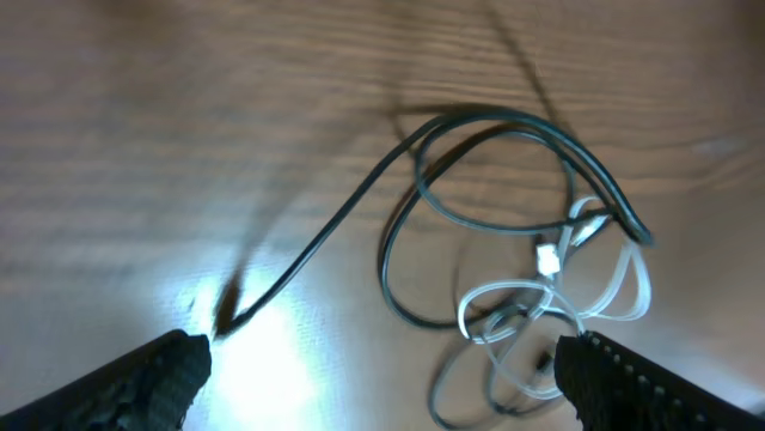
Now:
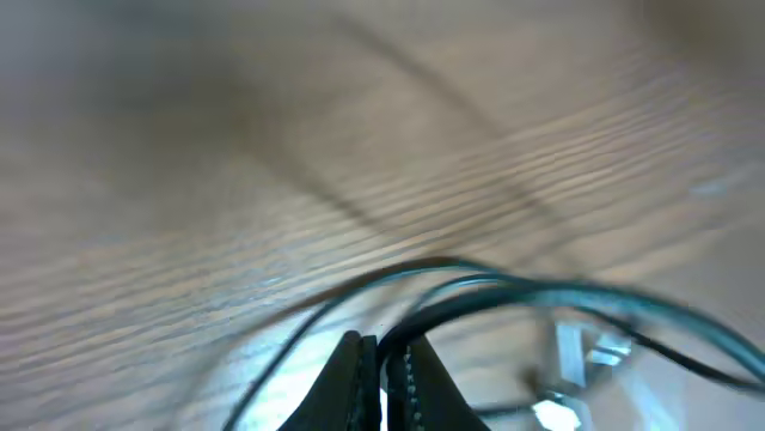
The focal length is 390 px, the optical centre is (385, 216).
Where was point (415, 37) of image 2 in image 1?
out of view
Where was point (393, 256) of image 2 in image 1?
[495, 98]
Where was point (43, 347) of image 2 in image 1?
[222, 52]
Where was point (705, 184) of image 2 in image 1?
[702, 143]
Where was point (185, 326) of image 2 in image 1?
[334, 85]
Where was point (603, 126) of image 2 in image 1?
[666, 62]
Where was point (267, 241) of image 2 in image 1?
[416, 39]
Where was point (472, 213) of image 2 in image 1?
[558, 89]
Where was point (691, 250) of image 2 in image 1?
[670, 189]
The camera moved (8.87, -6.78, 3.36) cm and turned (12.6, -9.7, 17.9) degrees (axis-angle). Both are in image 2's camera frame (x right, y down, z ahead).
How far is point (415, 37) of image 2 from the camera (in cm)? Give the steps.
Match in image 1: out of view, so can't triangulate
Depth by eye ≈ 21.7 cm
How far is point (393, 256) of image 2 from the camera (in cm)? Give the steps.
Match in image 1: (495, 98)
Lens distortion: small
Without the rotation = (495, 98) rotated by (-12.6, 9.7, -17.9) degrees = (532, 144)
Parallax in x = 532 - 393 = 139 px
Pixels from centre = 532 - 385 = 147 px
Depth = (focal length × move right - pixels from centre × move ahead) / parallax = (390 × 8.87 - 147 × 3.36) / 139 = (3459.3 - 493.92) / 139 = 2965.38 / 139 = 21.3 cm
